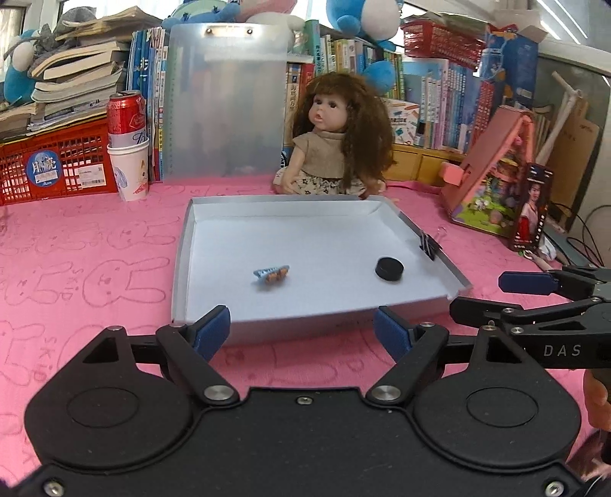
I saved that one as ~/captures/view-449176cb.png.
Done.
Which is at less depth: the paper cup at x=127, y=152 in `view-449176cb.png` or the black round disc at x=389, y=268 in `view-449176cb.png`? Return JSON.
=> {"result": "black round disc"}
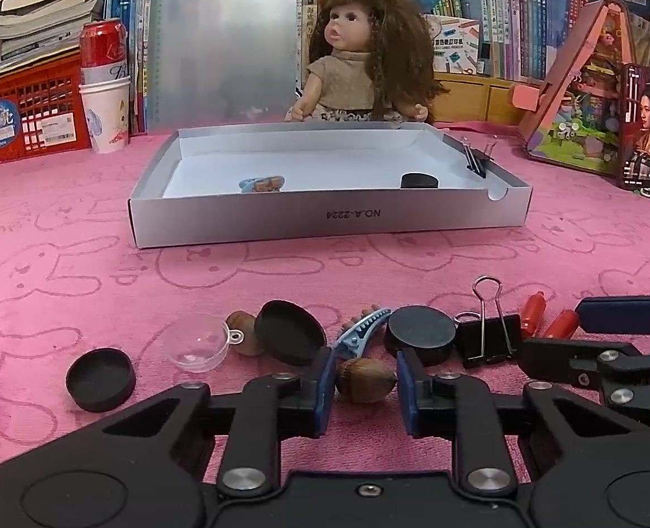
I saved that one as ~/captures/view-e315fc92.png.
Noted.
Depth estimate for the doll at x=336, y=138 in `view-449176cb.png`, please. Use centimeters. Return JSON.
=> {"result_cm": 45.4}
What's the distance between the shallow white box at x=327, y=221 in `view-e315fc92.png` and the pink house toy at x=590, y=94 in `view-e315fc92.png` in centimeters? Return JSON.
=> {"result_cm": 43.5}
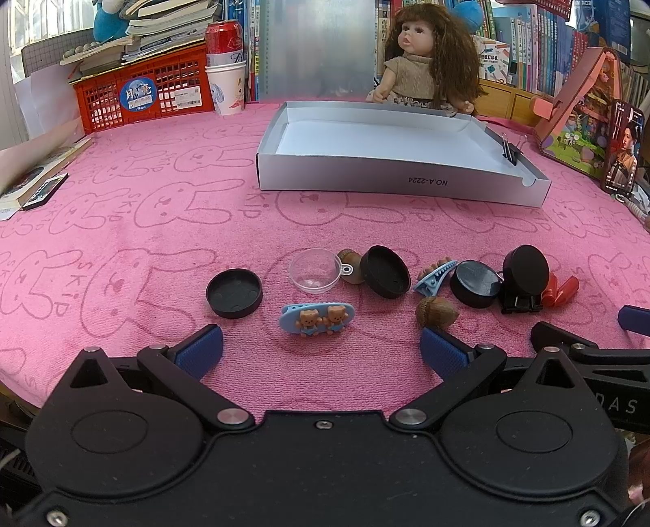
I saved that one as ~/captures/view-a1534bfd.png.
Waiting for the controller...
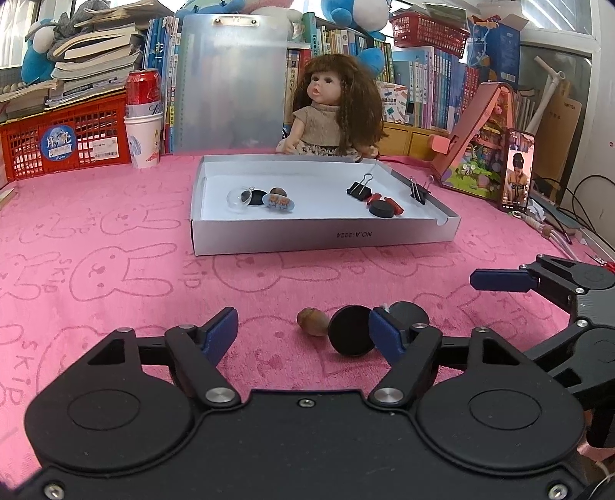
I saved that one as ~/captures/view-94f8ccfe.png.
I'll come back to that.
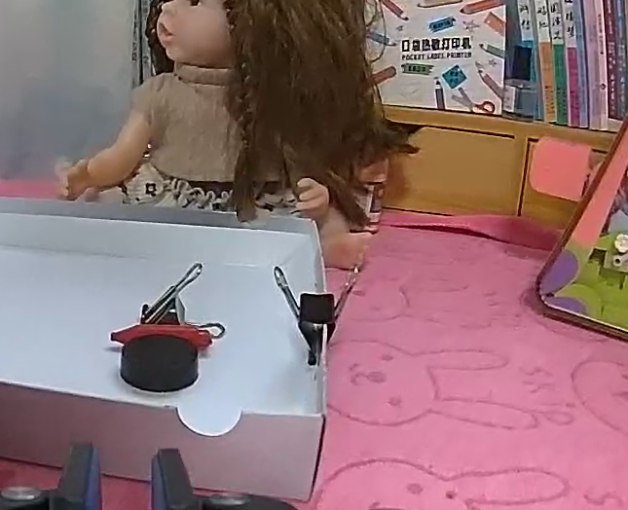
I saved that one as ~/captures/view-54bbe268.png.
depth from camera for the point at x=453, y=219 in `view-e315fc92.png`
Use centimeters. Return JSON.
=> {"result_cm": 30.2}
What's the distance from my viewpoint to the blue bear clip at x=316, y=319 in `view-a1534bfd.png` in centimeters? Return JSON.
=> {"result_cm": 15.2}
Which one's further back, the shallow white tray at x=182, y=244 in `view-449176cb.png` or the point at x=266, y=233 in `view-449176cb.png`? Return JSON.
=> {"result": "point at x=266, y=233 in `view-449176cb.png`"}
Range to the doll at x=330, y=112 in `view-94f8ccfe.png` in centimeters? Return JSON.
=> {"result_cm": 49.8}
